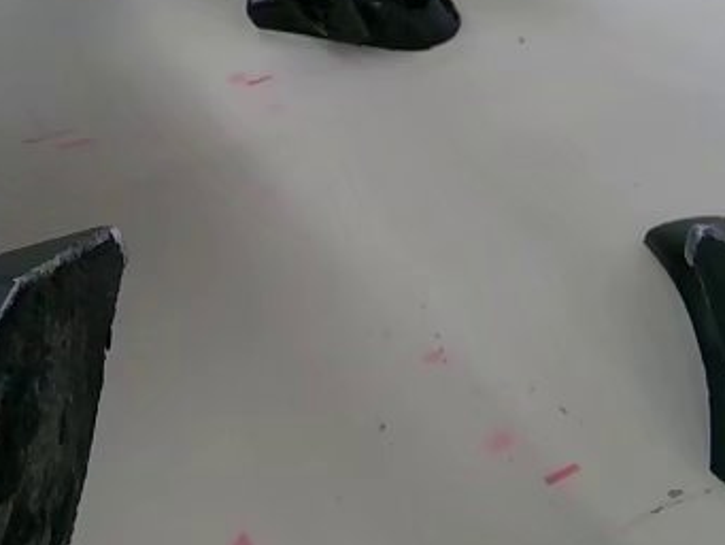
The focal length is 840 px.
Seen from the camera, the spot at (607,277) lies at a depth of 30.2 cm.
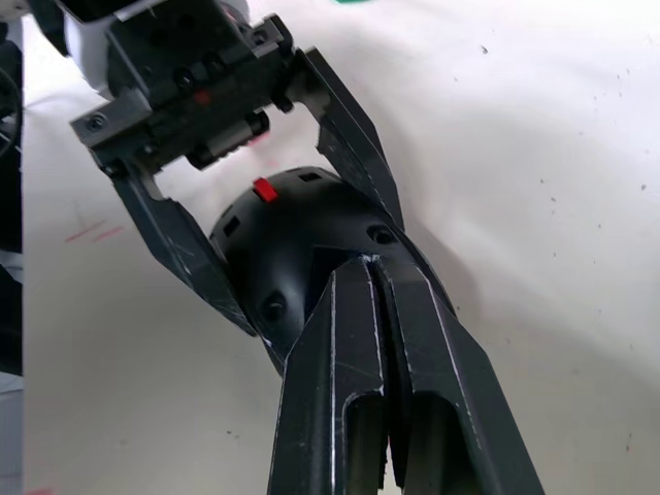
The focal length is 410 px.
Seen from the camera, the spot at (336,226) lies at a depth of 12.9 cm.
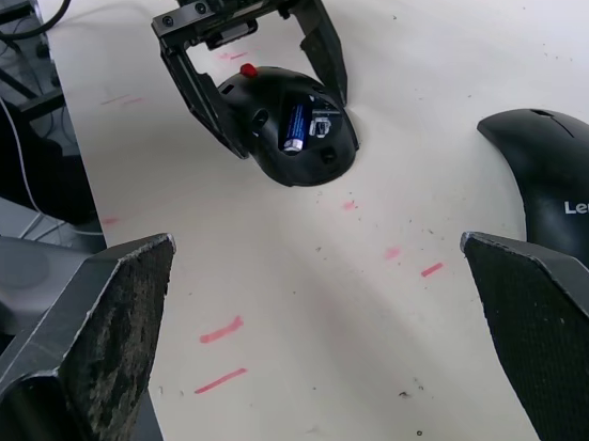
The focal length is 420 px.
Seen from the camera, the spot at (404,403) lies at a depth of 16.2 cm.
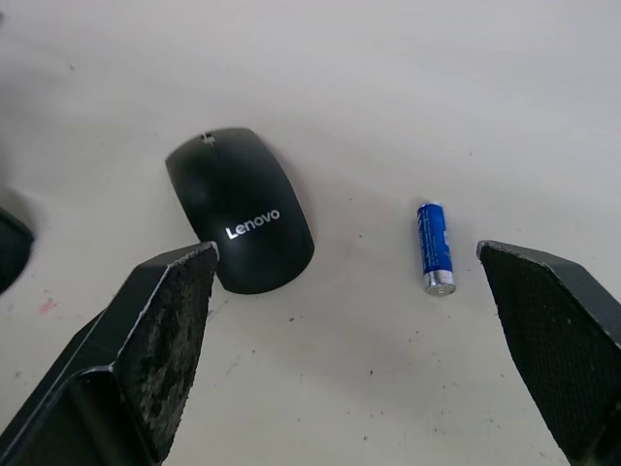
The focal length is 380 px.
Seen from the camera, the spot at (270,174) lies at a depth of 20.0 cm.
